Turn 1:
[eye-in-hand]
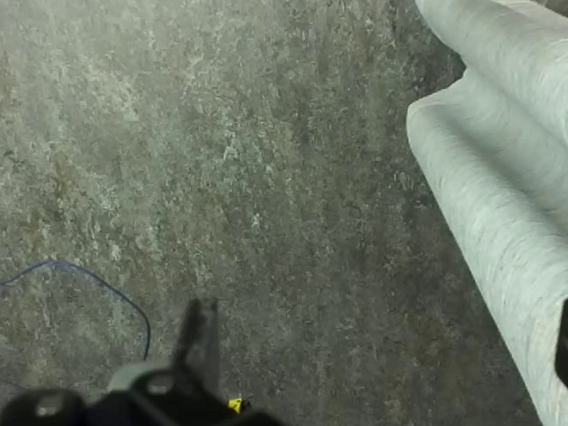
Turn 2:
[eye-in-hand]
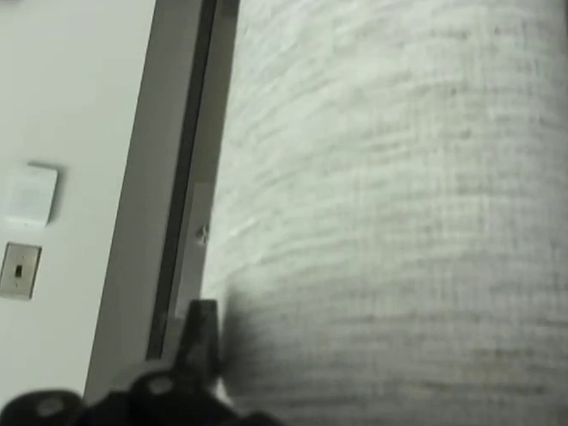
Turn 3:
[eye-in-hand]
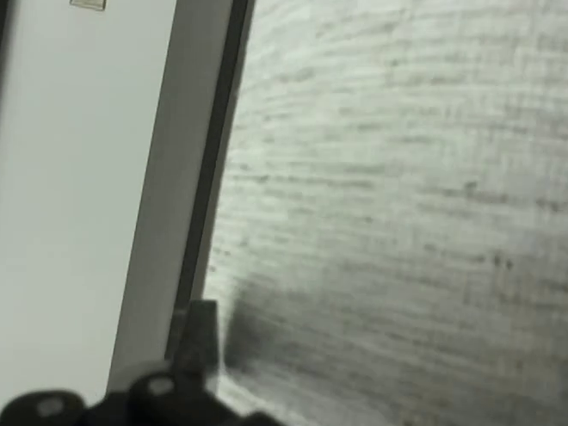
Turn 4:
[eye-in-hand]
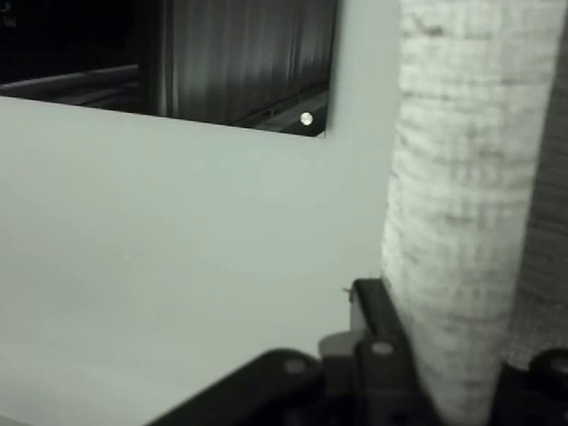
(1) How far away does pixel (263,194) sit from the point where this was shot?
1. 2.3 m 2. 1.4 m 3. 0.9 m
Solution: 2
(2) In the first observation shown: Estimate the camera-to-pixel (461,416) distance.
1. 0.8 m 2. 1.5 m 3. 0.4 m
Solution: 2
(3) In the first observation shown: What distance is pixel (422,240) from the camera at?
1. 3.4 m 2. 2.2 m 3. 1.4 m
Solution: 3
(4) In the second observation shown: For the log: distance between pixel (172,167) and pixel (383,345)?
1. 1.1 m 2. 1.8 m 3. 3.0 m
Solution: 2
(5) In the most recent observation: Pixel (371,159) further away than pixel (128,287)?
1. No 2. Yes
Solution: 1
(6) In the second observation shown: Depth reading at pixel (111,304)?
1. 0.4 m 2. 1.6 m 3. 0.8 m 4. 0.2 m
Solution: 2
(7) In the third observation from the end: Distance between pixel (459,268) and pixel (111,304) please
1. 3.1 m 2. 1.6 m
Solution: 2
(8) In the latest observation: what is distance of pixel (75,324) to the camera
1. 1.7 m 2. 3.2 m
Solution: 1
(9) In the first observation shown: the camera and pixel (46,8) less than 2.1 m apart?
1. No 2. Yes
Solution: 2
